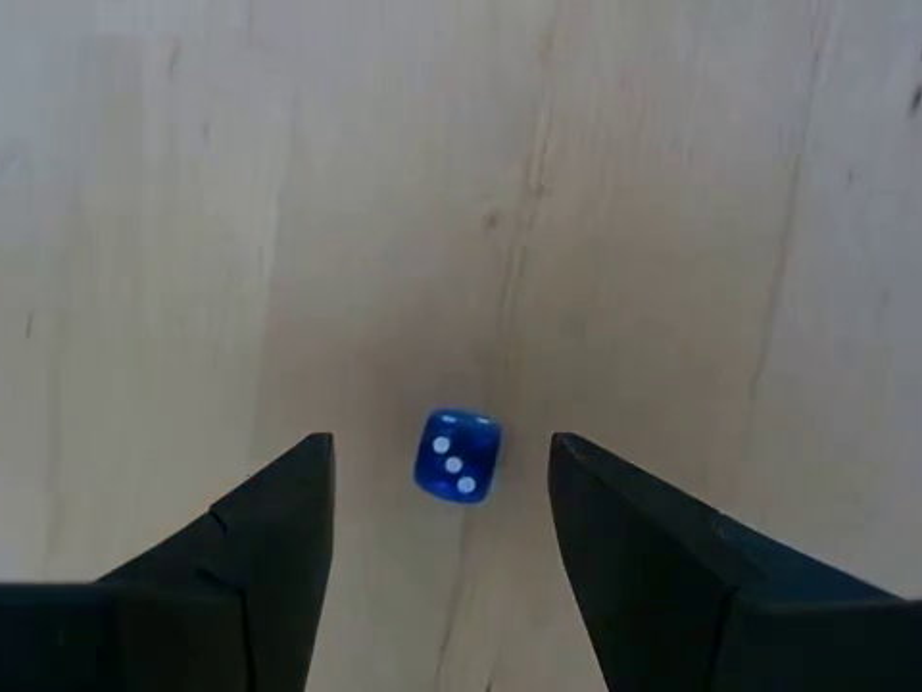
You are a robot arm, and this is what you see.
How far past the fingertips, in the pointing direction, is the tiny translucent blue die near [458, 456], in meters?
The tiny translucent blue die near [458, 456]: 0.011 meters.

